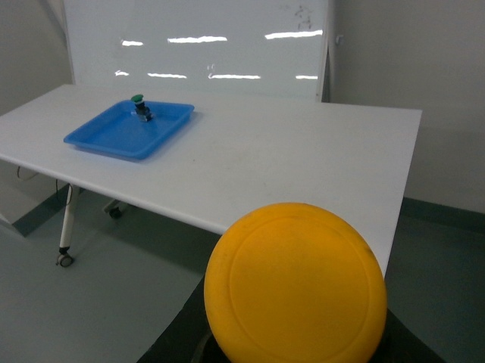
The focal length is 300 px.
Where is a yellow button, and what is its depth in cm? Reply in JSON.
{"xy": [295, 283], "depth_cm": 6.5}
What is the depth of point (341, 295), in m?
0.063
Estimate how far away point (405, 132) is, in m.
0.663
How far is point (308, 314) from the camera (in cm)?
6.2
